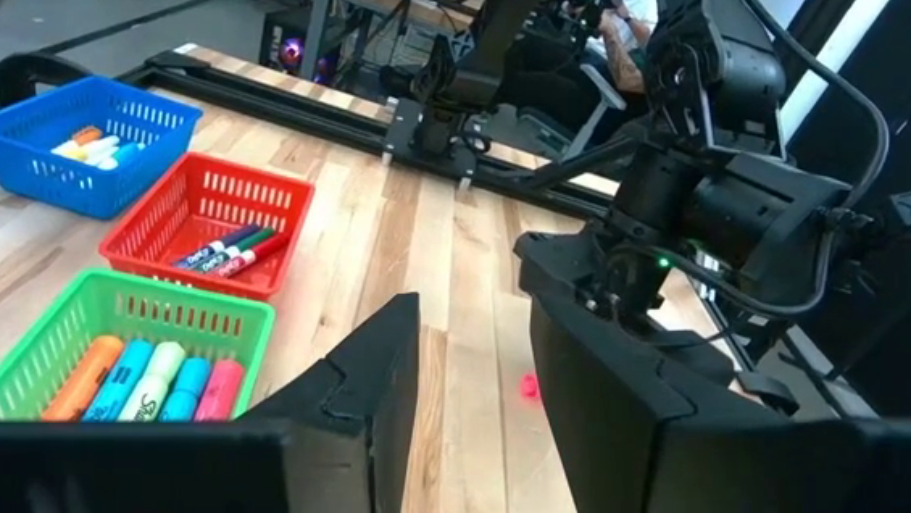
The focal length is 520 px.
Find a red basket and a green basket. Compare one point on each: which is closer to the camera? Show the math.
Red basket: at (212, 196), depth ≈ 45.7 cm
Green basket: at (126, 305), depth ≈ 31.2 cm
Comparison: 31.2 < 45.7
Answer: green basket
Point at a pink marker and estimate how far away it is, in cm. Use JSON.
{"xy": [226, 389], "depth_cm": 31.1}
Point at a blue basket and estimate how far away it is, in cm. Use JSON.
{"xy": [118, 104], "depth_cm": 51.1}
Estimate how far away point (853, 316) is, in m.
2.215
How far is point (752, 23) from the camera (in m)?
0.338
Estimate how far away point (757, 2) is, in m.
0.344
